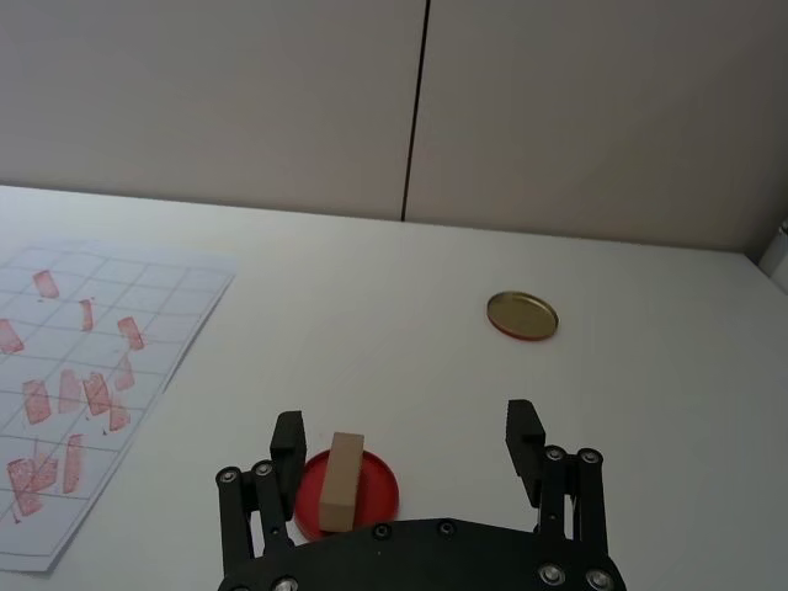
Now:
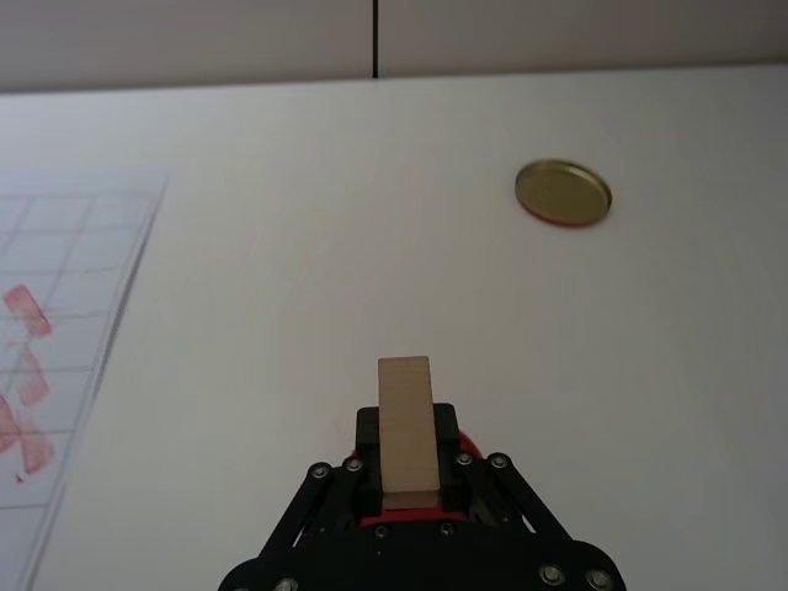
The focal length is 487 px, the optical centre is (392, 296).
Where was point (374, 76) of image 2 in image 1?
[401, 219]
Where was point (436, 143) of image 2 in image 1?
[435, 269]
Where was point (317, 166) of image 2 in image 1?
[345, 272]
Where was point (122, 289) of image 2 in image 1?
[195, 330]
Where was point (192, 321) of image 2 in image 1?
[237, 358]
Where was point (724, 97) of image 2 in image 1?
[665, 268]
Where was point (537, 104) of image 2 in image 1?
[518, 253]
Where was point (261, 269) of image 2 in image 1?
[292, 332]
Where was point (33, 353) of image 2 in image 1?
[129, 360]
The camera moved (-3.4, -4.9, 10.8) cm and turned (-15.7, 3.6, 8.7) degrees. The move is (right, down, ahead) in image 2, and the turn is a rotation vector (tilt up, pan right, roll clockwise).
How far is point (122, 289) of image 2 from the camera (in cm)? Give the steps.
Match in image 1: (195, 330)
Lens distortion: small
With the camera's turn undone = (195, 330) rotated by (15.7, -3.6, -8.7) degrees = (154, 228)
Disparity in y = 228 - 289 = -61 px
Pixels from centre = 228 - 296 = -68 px
Depth = (focal length * move down - pixels from centre * move ahead) / disparity = (487 * (-4.9) - (-68) * 10.8) / (-61) = (-2386.3 - (-734.4)) / (-61) = -1651.9 / (-61) = 27.1 cm
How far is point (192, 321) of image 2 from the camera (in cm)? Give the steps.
Match in image 1: (237, 358)
Lens distortion: small
With the camera's turn undone = (237, 358) rotated by (15.7, -3.6, -8.7) degrees = (204, 250)
Disparity in y = 250 - 321 = -71 px
Pixels from centre = 250 - 296 = -46 px
Depth = (focal length * move down - pixels from centre * move ahead) / disparity = (487 * (-4.9) - (-46) * 10.8) / (-71) = (-2386.3 - (-496.8)) / (-71) = -1889.5 / (-71) = 26.6 cm
